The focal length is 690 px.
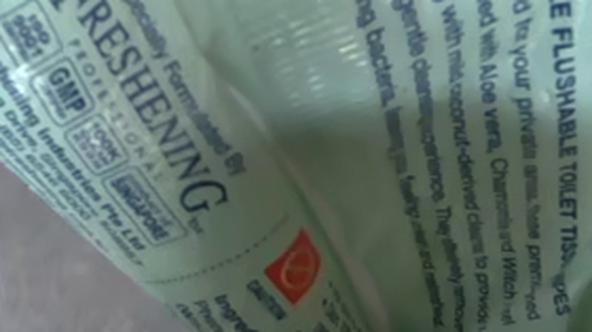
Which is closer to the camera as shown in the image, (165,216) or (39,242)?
(165,216)

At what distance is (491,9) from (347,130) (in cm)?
1.7

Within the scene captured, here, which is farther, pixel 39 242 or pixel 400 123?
pixel 39 242

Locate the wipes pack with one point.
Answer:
[438, 96]

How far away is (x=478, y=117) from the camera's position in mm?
64

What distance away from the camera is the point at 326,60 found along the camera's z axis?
6.0 centimetres

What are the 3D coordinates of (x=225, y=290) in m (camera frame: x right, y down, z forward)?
(-0.007, 0.012, 0.068)

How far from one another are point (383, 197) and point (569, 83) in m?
0.021

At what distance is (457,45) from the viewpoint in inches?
2.35

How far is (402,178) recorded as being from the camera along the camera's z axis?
2.66 inches

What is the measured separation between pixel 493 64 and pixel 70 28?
0.119 feet

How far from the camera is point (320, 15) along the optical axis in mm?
58

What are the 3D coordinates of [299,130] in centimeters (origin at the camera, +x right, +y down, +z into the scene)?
(0.0, -0.3, 6.5)

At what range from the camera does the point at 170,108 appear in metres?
0.060

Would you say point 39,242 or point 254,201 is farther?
point 39,242

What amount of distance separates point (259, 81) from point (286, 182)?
0.011 metres

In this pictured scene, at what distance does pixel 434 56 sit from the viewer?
60 mm

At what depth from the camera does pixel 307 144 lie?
0.216 feet
